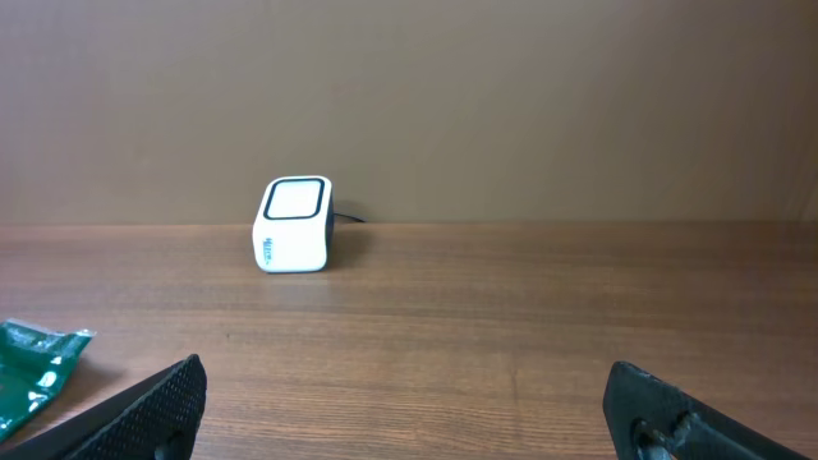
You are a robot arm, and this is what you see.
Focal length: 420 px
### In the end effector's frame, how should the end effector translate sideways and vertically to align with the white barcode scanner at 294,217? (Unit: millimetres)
Shift 140 mm to the left and 130 mm down.

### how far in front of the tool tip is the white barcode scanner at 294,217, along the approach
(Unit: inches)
15.8 in.

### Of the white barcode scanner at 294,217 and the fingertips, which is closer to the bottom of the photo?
The fingertips are nearer the bottom of the photo than the white barcode scanner at 294,217.

